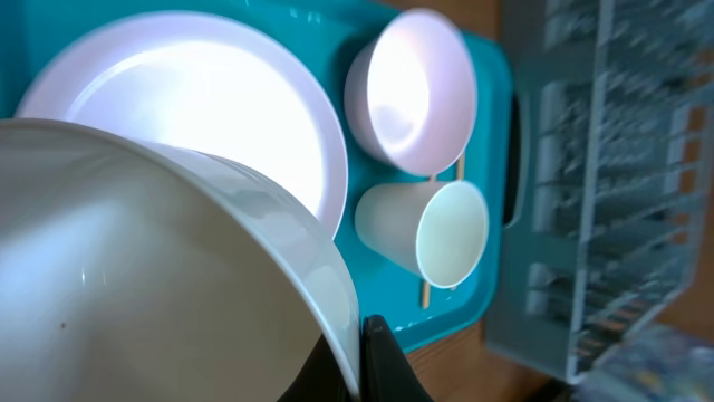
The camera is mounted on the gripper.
Range to the spot at <526, 332> (inches)? Just the number.
16.4
How far back from the lens is the spot at <552, 166> (inches)? Just the number.
14.8
What's nearer the camera in this picture, the spot at <611, 286> or the spot at <454, 276>?
spot at <454, 276>
